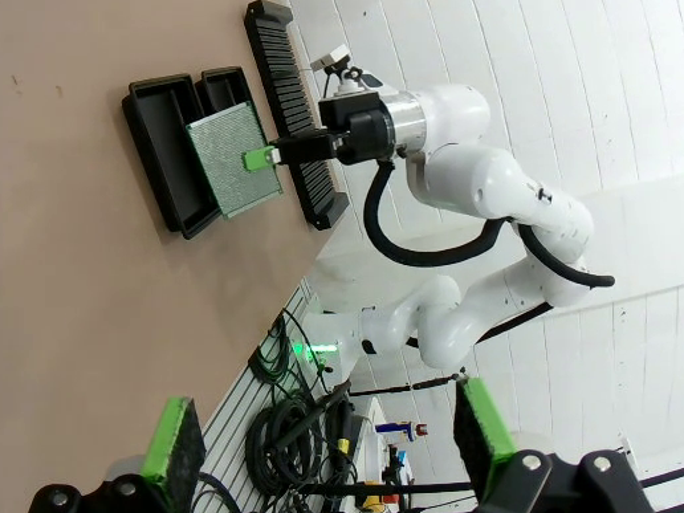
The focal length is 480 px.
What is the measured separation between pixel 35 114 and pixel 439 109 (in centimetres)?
48.7

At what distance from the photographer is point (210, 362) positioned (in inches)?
22.60

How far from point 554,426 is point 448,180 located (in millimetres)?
2505

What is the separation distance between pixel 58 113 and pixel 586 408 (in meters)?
2.862

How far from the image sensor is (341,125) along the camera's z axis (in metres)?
0.558

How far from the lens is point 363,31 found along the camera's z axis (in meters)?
1.932

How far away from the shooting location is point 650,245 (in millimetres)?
1943

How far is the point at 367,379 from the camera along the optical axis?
101.55 inches

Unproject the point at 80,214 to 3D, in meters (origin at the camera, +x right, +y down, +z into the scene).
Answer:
(-0.250, -0.040, 0.410)

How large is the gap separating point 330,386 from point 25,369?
37.85 inches

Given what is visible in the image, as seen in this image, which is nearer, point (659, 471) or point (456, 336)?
point (456, 336)

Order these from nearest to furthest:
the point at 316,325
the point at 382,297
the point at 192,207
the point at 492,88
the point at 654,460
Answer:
the point at 192,207 → the point at 316,325 → the point at 492,88 → the point at 382,297 → the point at 654,460

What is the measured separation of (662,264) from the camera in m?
1.950

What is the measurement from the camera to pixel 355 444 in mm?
1249

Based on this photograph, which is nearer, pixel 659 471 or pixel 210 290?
pixel 210 290

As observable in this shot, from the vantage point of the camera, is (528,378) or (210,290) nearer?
(210,290)

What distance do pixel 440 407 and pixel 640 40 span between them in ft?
6.997

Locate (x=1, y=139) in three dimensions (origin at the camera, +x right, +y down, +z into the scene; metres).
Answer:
(-0.289, -0.098, 0.326)

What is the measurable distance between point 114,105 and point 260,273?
0.356 m

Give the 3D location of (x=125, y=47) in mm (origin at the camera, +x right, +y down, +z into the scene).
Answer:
(-262, -252, 499)

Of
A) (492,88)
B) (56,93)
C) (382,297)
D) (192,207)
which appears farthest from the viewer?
(382,297)

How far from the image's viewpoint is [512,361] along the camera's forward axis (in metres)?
2.428

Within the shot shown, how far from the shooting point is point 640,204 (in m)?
1.896
